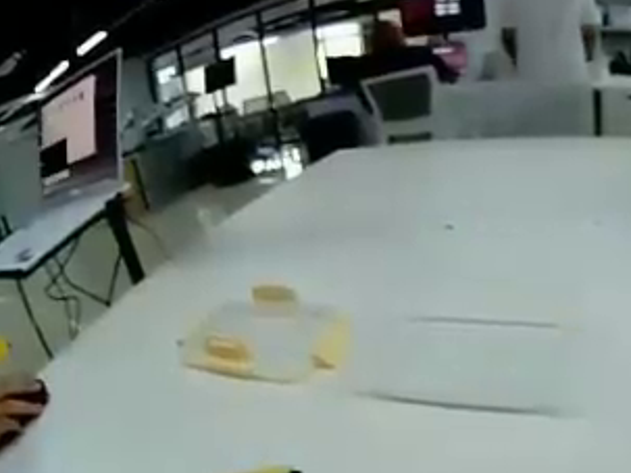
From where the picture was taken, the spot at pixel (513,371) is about 12.0 in away.
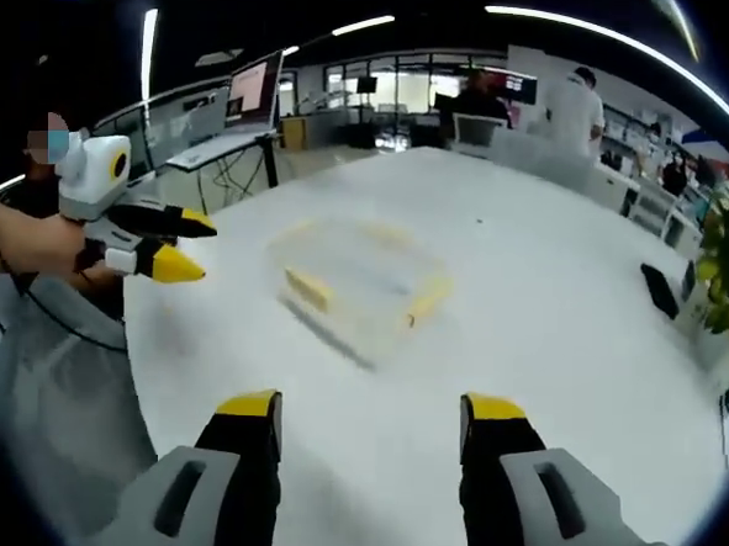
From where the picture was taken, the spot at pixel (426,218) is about 18.3 in away.
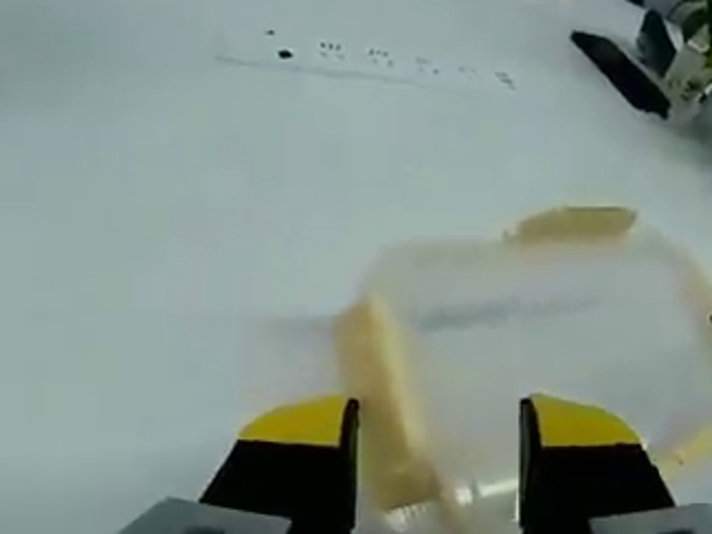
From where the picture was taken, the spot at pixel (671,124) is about 18.7 in away.
